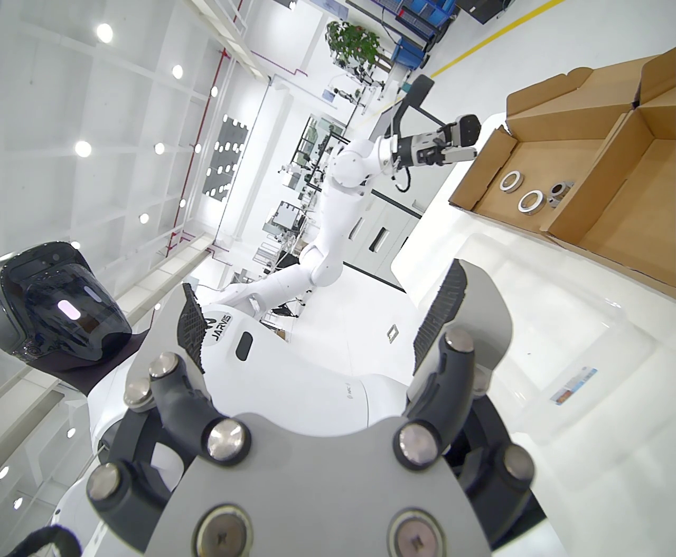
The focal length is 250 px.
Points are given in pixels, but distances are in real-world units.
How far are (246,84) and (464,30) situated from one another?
4282mm

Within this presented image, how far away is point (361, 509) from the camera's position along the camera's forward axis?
48mm

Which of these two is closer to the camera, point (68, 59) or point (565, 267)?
point (565, 267)

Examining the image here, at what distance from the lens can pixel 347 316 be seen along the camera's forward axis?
3.476 meters

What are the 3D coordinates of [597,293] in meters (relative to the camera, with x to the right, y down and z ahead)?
(0.388, 0.031, 0.328)

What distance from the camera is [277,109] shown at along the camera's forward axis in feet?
17.758

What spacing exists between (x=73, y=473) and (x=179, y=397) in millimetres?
5925

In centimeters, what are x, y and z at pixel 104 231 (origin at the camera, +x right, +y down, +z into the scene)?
(-356.0, -64.2, 404.7)

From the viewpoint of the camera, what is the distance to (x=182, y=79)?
13.462 feet

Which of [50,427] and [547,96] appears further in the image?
[50,427]

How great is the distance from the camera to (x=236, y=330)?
1.481 ft

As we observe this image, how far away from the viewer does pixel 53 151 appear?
9.004 feet

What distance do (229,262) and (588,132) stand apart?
6466 mm

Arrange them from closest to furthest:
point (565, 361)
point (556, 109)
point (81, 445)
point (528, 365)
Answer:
1. point (565, 361)
2. point (528, 365)
3. point (556, 109)
4. point (81, 445)

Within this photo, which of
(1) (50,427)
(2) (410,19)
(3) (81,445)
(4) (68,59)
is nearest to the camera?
(4) (68,59)

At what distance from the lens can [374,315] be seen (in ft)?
9.228

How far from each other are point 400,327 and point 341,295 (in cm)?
176.6

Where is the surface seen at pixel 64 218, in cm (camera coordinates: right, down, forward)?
(-348.4, -71.1, 327.1)

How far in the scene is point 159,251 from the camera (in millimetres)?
5623

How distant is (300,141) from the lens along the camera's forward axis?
5.403m

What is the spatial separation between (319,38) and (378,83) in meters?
1.577

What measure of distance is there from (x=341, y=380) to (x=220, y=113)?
6.377 m

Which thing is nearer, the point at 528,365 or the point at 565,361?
the point at 565,361
